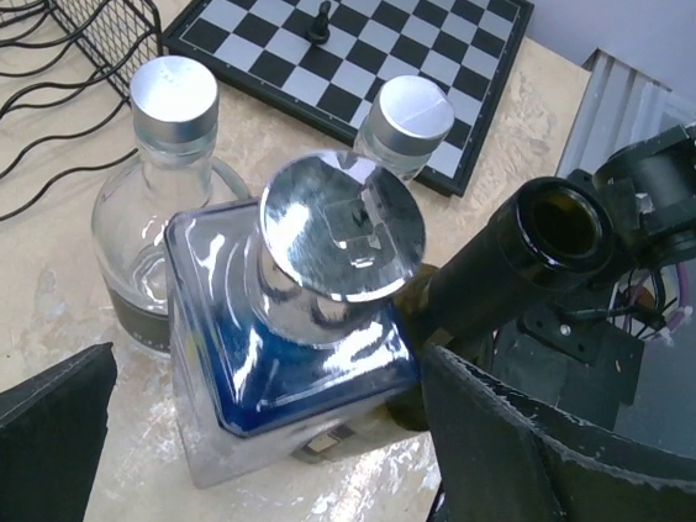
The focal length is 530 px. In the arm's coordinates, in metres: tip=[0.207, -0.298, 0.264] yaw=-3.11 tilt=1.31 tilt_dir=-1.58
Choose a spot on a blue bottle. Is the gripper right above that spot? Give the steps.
Blue bottle: at (293, 262)
Spot straight below the gripper: (267, 356)
Error right in the picture ≈ -0.002 m
Error up in the picture ≈ 0.000 m
Picture right, in the arm's axes = (cos(yaw), sin(yaw)) = (cos(-3.11), sin(-3.11)) = (-1.000, -0.032)
Picture up, in the arm's axes = (-sin(yaw), cos(yaw)) = (0.032, -1.000)
Move = error right × picture right + error up × picture up = -0.002 × (-1.000, -0.032) + 0.000 × (0.032, -1.000) = (0.002, 0.000) m
Target = tip + move = (0.207, -0.298) + (0.002, 0.000) = (0.209, -0.298) m
Distance to move = √(0.002² + 0.000²) = 0.002 m
Lined up (within 0.02 m)? 0.002 < 0.02, so yes
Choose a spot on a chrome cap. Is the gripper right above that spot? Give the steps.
Chrome cap: at (173, 83)
Spot straight below the gripper: (267, 356)
Error right in the picture ≈ -0.037 m
Error up in the picture ≈ 0.106 m
Picture right, in the arm's axes = (cos(yaw), sin(yaw)) = (cos(-3.11), sin(-3.11)) = (-1.000, -0.032)
Picture up, in the arm's axes = (-sin(yaw), cos(yaw)) = (0.032, -1.000)
Move = error right × picture right + error up × picture up = -0.037 × (-1.000, -0.032) + 0.106 × (0.032, -1.000) = (0.040, -0.105) m
Target = tip + move = (0.207, -0.298) + (0.040, -0.105) = (0.247, -0.403) m
Distance to move = √(0.040² + (-0.105)²) = 0.112 m
Lined up (within 0.02 m)? 0.112 ≥ 0.02, so no
